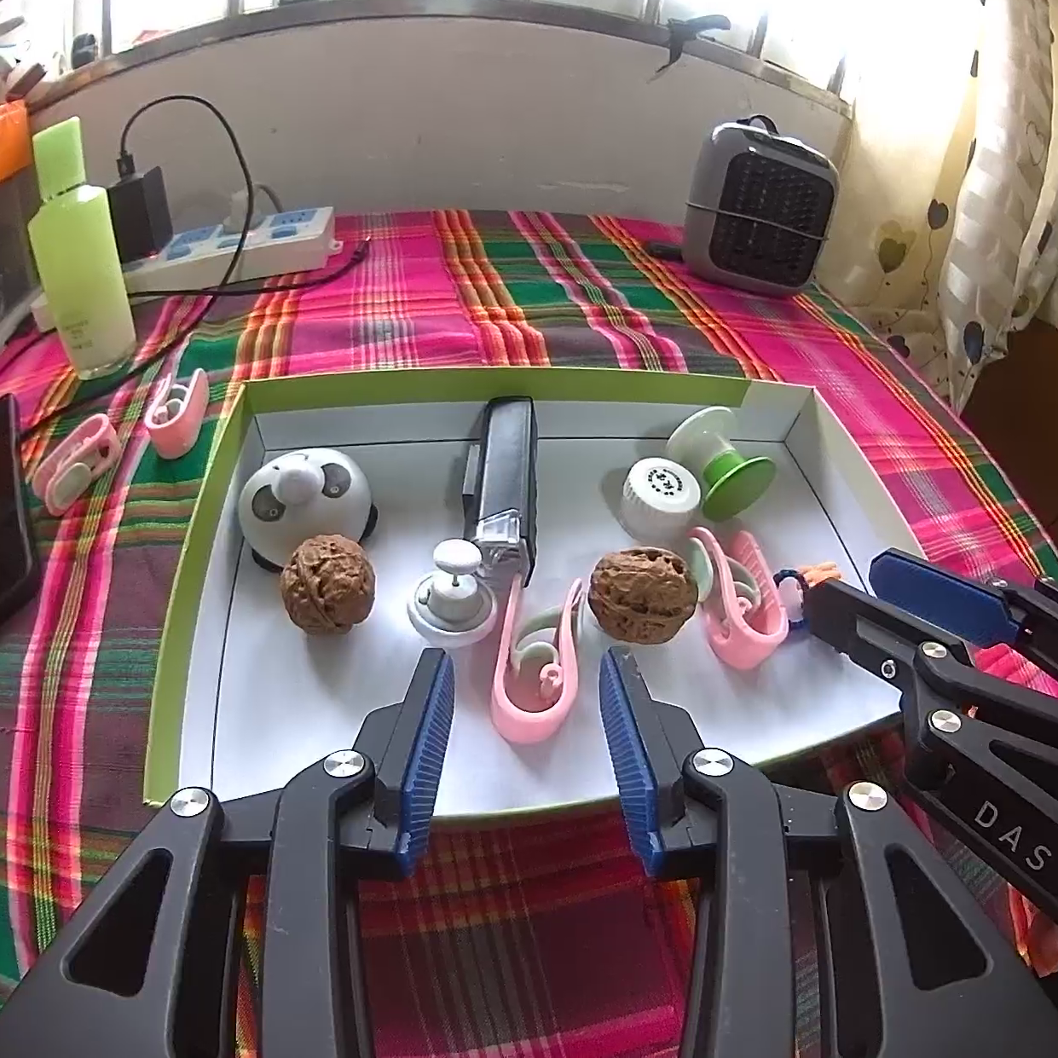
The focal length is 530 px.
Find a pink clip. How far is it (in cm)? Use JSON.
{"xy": [538, 692], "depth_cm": 13.7}
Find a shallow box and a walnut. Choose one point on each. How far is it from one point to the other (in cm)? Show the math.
Shallow box: at (210, 499), depth ≈ 13.9 cm
Walnut: at (643, 594), depth ≈ 14.4 cm
Gap across the image ≈ 13.1 cm
Depth gap = 14.4 - 13.9 = 0.5 cm
Total distance = sqrt(gap across the image^2 + depth gap^2) = sqrt(13.1^2 + 0.5^2) = 13.1 cm
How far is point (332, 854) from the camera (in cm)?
5.8
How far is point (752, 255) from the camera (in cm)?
33.3
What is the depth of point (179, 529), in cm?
16.6
